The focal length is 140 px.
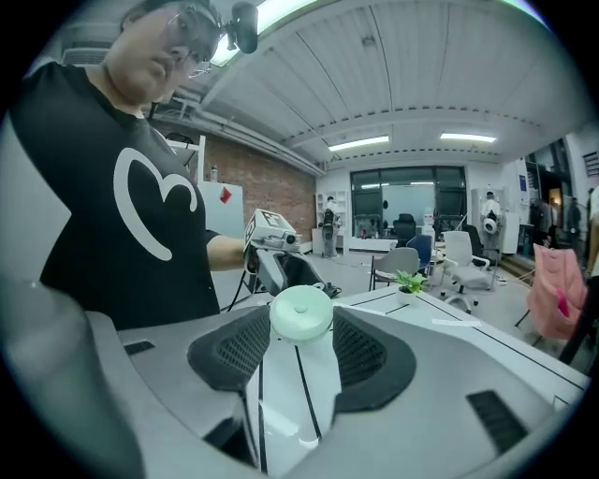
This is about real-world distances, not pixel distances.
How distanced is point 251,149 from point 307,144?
142.0 cm

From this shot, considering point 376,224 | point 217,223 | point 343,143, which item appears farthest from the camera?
point 376,224

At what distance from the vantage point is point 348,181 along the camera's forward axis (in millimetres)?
4169

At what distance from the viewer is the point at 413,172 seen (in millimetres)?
3328

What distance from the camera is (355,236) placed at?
14.927 feet

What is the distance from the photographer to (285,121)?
222.2 centimetres

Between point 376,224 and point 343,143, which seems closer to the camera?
point 343,143

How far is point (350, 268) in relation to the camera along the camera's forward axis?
293.7 cm

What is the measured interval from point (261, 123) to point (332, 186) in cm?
289.2

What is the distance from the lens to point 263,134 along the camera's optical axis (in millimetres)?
2577

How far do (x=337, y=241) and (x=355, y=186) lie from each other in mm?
1903

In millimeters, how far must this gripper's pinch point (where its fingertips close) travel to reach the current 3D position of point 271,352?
247

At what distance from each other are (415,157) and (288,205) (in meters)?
3.87

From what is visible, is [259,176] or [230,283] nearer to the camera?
[230,283]

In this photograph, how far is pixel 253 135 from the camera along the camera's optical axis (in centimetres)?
203.6

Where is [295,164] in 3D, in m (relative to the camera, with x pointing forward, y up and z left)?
(3.479, 1.962, 0.179)

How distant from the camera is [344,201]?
415.5 centimetres

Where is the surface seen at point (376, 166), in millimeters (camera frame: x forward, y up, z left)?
(3709, 2153, -2252)

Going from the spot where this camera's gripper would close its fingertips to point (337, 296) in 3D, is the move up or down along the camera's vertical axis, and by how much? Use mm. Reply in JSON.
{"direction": "down", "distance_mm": 772}

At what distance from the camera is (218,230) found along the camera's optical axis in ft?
4.87

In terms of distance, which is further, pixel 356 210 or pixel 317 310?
pixel 356 210

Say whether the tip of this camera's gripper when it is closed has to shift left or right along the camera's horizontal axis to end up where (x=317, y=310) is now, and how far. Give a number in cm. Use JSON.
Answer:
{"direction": "right", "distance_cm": 1.9}

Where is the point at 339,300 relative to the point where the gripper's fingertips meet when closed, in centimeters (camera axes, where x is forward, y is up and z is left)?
(33.3, -15.6, -13.1)

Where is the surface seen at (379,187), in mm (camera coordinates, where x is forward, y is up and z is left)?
(3906, 1567, -2391)

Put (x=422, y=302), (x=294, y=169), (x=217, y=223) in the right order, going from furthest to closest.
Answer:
(x=294, y=169), (x=217, y=223), (x=422, y=302)

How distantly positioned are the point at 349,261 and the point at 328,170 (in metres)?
3.04

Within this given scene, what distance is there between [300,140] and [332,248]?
276.1cm
